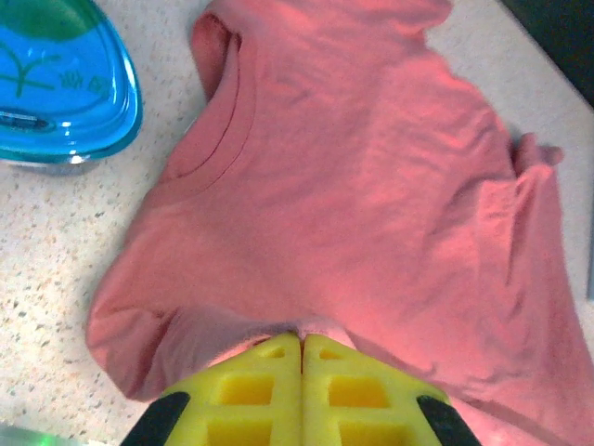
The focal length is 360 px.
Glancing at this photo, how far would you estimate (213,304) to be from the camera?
10.82 inches

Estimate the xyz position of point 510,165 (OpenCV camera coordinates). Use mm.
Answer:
(277, -73, 465)

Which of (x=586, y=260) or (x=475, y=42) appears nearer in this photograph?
(x=475, y=42)

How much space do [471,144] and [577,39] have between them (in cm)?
32.2

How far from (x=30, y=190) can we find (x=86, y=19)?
122mm

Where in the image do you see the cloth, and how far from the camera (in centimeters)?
(302, 288), 32.1 centimeters

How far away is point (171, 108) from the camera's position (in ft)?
0.947

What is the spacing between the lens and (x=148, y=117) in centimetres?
27.9

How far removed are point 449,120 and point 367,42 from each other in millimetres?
144

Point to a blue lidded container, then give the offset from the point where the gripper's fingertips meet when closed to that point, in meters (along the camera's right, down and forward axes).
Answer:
(56,85), offset (-0.113, -0.098, 0.072)

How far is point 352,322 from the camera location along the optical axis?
34.2 cm

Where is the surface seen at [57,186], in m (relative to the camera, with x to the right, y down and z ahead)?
(-0.163, -0.025, 0.243)

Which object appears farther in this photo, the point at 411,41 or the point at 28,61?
the point at 411,41

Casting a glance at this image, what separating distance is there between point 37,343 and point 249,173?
0.629ft

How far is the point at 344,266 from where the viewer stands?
1.137 ft

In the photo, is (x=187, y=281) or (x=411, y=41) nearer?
(x=187, y=281)

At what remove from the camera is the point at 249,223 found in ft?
1.005

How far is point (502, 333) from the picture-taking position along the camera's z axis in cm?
44.4

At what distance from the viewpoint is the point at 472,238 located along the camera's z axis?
42.4cm
